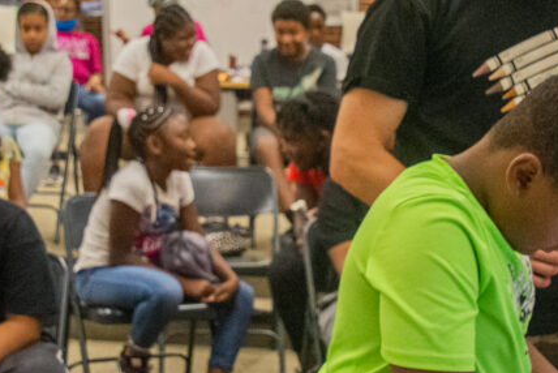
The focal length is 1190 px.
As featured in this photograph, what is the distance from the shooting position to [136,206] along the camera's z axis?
4025 millimetres

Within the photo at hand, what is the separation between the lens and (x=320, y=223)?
10.1 ft

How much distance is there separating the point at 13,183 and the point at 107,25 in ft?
17.5

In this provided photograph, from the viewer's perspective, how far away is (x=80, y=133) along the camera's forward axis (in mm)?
10862

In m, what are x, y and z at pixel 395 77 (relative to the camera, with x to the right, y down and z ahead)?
(0.18, -0.17, 1.84)

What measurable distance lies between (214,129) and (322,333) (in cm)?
254

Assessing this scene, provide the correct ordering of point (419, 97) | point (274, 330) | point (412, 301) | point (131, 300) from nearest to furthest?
point (412, 301) < point (419, 97) < point (131, 300) < point (274, 330)

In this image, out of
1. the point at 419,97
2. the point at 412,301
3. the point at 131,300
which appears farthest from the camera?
the point at 131,300

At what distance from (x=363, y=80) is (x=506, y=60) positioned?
0.23 m

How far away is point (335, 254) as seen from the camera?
107 inches

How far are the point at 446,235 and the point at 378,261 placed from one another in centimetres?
8

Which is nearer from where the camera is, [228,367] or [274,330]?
[228,367]

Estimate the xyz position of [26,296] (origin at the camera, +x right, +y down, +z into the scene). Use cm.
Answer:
(-61, 27, 294)

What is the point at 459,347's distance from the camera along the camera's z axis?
128 centimetres

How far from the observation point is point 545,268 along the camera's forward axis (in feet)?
5.58

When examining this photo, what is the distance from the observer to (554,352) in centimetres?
195

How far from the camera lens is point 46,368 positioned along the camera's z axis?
2864 mm

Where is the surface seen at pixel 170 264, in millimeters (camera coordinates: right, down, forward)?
(-368, 265, 4114)

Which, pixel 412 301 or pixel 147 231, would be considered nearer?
pixel 412 301

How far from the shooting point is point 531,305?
154cm

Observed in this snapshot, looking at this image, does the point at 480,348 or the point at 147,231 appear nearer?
the point at 480,348

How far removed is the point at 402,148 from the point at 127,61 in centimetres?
413

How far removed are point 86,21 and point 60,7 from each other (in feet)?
1.60
